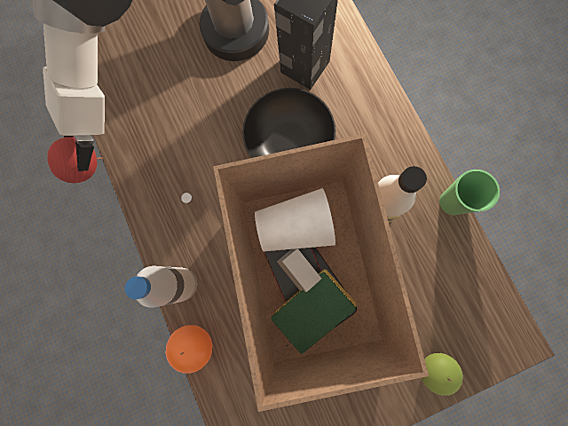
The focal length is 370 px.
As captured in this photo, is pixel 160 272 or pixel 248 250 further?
pixel 248 250

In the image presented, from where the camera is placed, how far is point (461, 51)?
5.320 ft

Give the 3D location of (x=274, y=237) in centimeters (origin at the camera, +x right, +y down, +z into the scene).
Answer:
(-1.3, 3.5, 52.3)

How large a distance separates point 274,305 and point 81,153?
391 mm

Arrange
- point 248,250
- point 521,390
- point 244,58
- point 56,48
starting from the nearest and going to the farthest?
point 56,48 → point 248,250 → point 244,58 → point 521,390

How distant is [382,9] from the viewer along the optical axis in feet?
5.492

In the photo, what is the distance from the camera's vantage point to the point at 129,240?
1548mm

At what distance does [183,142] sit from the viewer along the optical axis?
0.717 metres

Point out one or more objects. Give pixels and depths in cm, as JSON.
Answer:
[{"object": "cup", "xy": [471, 193], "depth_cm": 64.4}, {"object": "box", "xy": [304, 37], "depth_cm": 57.7}, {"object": "bottle", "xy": [401, 191], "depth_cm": 47.2}]

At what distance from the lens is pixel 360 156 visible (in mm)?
502

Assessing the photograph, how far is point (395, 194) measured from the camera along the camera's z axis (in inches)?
19.48

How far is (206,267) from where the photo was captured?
674 millimetres

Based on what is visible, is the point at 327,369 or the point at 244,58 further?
the point at 244,58

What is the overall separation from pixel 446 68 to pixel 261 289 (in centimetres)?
143.7

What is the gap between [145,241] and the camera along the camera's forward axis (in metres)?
0.687

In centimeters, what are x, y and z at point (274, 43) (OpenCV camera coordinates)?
(-1.9, -34.3, 74.4)

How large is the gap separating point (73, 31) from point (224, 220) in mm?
293

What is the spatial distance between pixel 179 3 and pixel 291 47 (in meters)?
0.314
